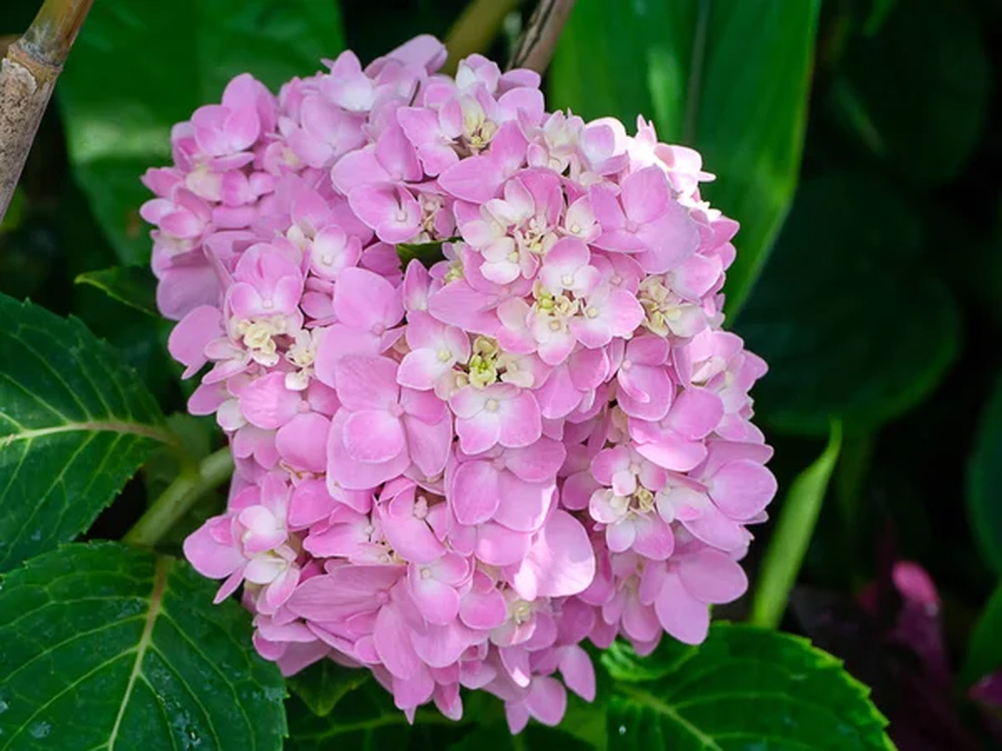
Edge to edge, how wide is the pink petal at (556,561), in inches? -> 0.7
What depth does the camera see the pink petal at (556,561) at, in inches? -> 14.4
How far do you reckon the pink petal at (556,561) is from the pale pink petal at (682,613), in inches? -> 1.8
